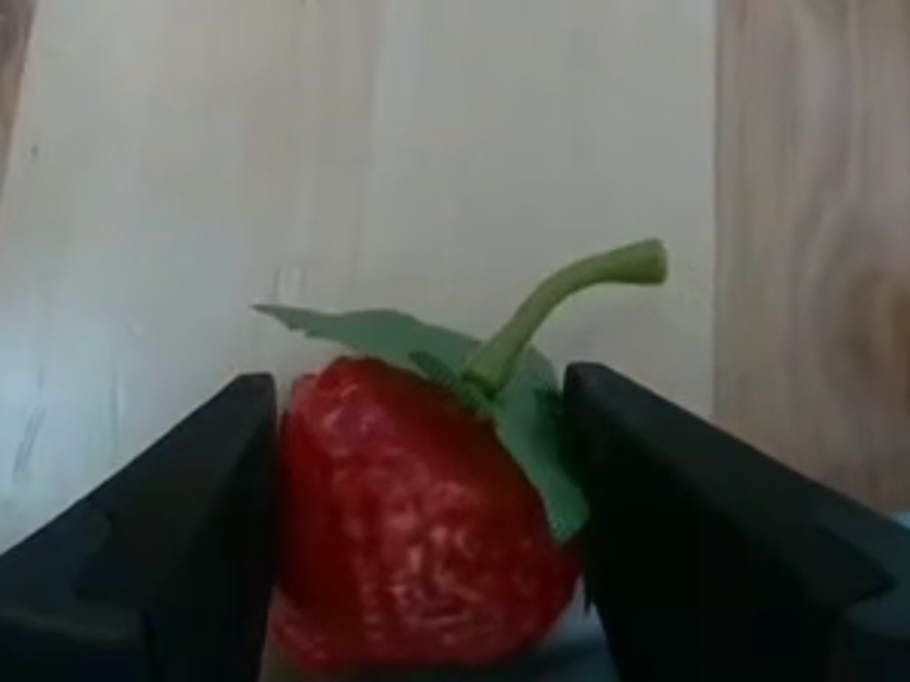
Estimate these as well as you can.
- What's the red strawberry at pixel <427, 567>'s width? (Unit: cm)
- 2.4 centimetres.
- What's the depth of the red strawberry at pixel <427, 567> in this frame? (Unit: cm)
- 8.8 centimetres.
